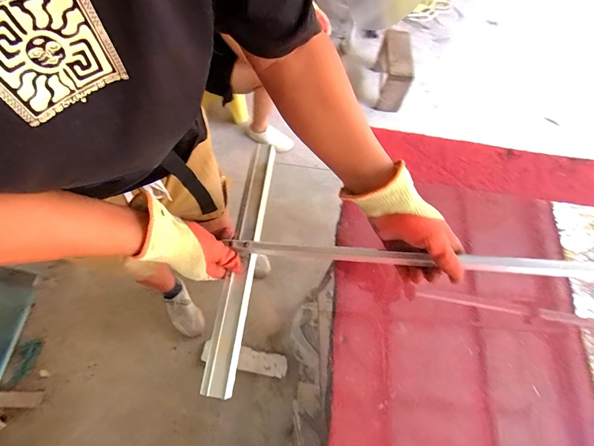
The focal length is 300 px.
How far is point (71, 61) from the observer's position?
0.747ft

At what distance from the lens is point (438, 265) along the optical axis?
1.357 ft

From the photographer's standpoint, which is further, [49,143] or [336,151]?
[336,151]

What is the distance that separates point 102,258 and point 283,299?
79.9cm

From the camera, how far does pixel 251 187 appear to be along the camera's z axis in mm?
559

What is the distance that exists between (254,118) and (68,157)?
1.358m

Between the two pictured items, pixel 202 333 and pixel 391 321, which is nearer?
pixel 202 333

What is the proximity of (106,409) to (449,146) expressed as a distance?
142.8cm

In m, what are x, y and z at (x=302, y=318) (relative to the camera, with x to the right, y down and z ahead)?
(0.024, 0.403, 1.250)

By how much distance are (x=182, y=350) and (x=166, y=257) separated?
95.9 centimetres

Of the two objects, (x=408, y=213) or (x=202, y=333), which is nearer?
(x=408, y=213)

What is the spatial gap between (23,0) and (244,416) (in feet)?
4.246

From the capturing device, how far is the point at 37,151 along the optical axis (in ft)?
0.855

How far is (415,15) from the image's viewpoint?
2094 millimetres

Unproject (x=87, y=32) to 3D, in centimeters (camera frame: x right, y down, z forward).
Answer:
(-15.5, -14.1, 21.9)

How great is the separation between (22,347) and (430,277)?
150.0cm

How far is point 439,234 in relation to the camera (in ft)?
1.311

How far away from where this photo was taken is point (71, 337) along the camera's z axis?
118.8 centimetres

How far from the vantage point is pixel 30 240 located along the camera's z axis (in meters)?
0.322

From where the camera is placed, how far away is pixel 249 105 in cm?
156.4

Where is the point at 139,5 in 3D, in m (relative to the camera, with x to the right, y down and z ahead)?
(-0.118, -0.164, 0.223)

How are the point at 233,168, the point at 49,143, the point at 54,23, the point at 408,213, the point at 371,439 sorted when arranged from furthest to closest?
the point at 371,439
the point at 233,168
the point at 408,213
the point at 49,143
the point at 54,23

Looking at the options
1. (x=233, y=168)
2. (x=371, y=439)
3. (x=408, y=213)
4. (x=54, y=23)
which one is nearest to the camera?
(x=54, y=23)
